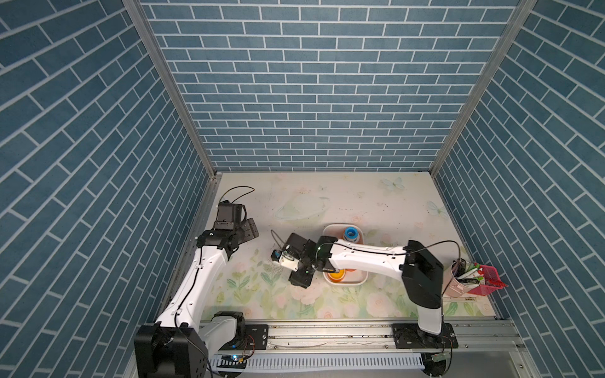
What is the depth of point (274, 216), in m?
1.058
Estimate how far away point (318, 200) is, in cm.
112.6
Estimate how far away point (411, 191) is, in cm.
116.8
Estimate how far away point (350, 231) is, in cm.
94.3
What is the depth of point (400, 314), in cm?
80.4
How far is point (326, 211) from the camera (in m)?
1.078
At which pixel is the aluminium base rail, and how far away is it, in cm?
(321, 337), 76.6 cm
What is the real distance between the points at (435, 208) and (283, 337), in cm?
85.9
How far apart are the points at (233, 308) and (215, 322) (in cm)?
23.0
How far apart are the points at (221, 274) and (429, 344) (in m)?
0.726
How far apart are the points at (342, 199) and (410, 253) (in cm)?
61.9
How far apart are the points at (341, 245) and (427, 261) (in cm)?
19.3
